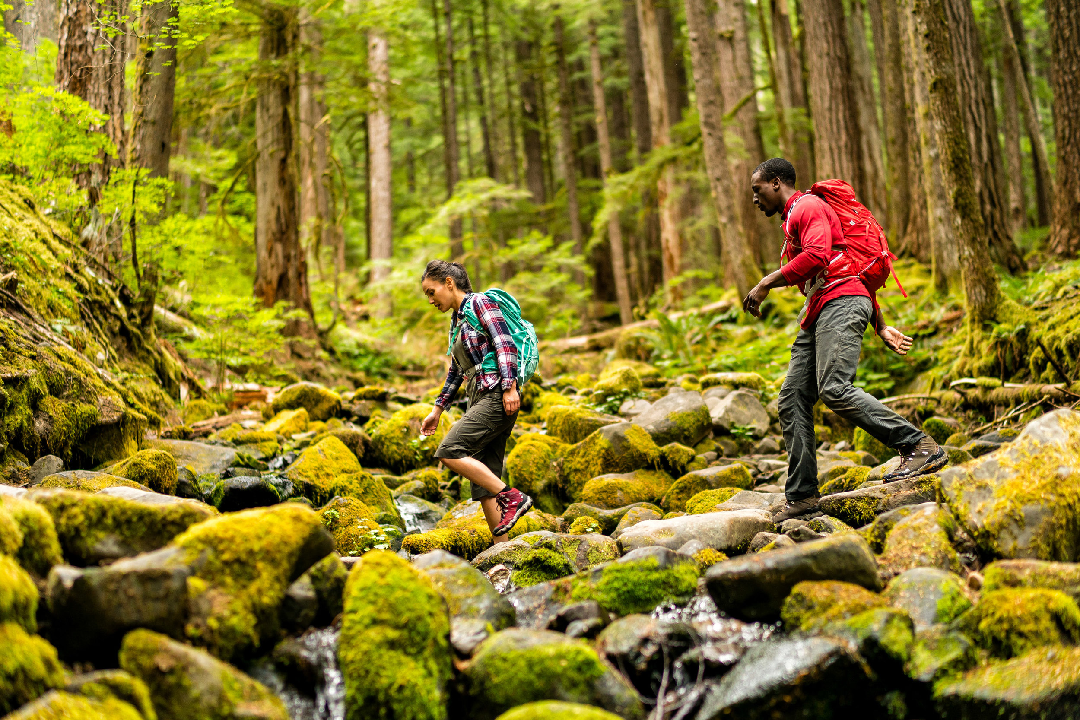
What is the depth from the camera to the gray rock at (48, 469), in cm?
507.4
